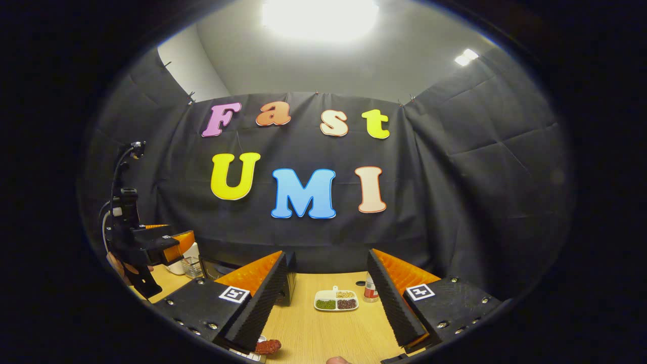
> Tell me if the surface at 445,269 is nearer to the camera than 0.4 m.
No.
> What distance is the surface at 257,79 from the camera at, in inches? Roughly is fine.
65 in.
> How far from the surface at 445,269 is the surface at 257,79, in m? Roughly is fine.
2.89 m.
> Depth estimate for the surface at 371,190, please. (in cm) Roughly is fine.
84 cm.
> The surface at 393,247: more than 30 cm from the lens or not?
Yes.
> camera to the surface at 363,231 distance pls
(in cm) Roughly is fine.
78 cm.
